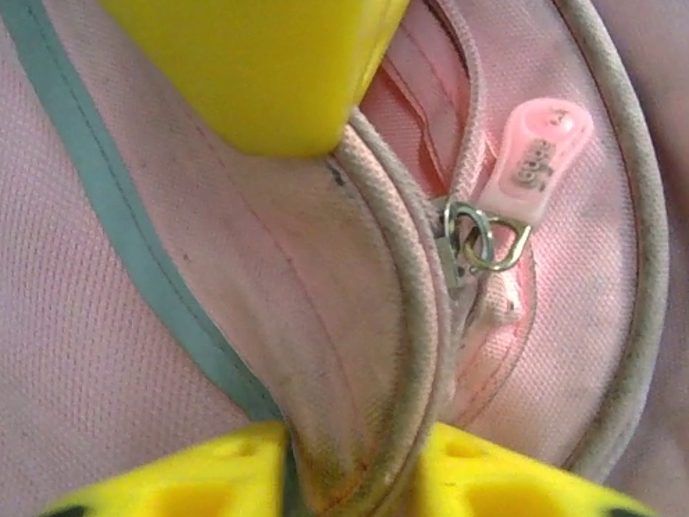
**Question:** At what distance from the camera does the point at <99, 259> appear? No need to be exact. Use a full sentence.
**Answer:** Measured from the camera, the point at <99, 259> is 4 inches away.

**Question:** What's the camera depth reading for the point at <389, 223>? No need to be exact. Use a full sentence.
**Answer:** The distance from the camera to the point at <389, 223> is 3 inches.

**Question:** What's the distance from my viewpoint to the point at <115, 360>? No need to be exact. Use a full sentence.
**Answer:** Looking through the camera, the point at <115, 360> is about 4 inches away.

